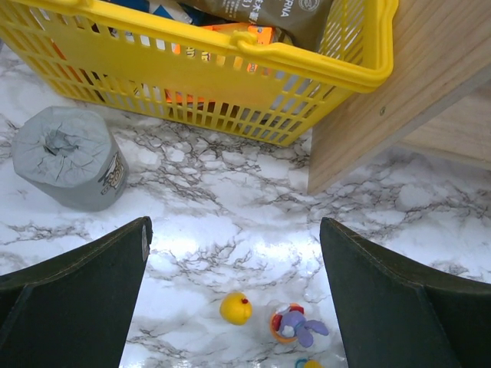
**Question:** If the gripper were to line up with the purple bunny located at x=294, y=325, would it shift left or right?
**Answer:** right

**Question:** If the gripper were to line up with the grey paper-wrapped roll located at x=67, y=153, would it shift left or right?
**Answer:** left

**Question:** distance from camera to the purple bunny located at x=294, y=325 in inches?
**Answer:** around 14.3 in

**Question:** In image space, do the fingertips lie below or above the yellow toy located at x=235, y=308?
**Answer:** above

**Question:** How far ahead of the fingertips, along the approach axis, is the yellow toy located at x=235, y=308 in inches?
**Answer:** around 1.8 in

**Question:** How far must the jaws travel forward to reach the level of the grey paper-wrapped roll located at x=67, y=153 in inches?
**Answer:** around 6.5 in

